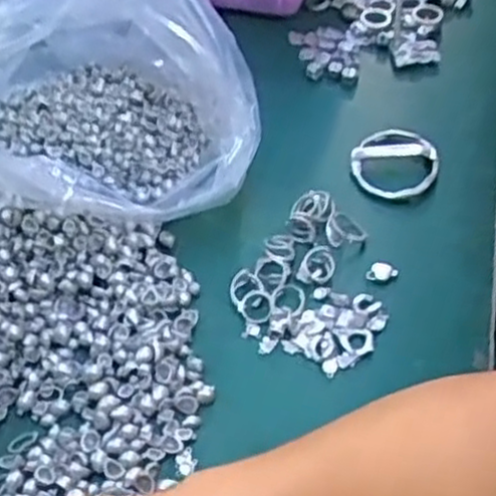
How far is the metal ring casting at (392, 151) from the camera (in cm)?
52.5
